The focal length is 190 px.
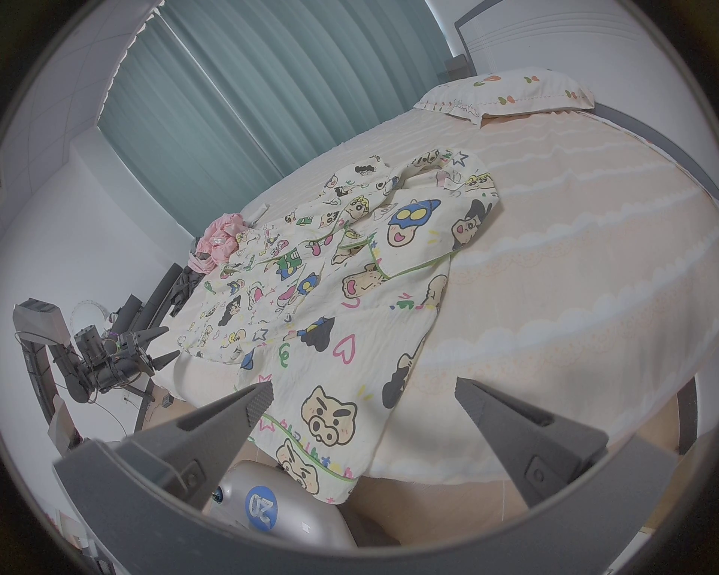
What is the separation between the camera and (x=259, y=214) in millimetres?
737

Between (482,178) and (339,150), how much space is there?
95.2 cm

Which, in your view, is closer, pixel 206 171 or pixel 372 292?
pixel 372 292

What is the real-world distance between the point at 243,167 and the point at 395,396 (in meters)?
2.092

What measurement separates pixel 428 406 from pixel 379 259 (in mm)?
117

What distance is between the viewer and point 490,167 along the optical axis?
209 millimetres

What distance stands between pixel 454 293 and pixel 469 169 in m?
0.176

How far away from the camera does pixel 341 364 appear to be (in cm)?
13.9

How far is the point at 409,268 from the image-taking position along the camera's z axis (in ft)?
0.474

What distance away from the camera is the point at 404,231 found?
160mm

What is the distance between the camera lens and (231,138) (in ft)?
4.019

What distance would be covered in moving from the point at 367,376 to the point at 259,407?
0.073 m

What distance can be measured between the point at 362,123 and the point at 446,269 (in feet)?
5.268

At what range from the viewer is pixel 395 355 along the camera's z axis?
4.94 inches

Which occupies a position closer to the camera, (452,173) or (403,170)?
(452,173)

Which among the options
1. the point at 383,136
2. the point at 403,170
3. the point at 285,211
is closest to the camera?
the point at 403,170

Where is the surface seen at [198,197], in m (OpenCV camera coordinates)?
(-1.817, -1.025, 1.666)

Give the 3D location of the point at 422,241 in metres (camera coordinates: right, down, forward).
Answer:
(0.050, -0.037, 0.148)

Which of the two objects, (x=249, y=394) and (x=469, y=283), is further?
(x=469, y=283)

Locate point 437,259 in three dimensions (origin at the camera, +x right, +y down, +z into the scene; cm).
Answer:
(6.4, -2.3, 15.0)

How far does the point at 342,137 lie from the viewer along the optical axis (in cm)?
127.3

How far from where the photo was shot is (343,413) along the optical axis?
4.76 inches

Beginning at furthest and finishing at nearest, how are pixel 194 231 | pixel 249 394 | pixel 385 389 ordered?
pixel 194 231, pixel 385 389, pixel 249 394
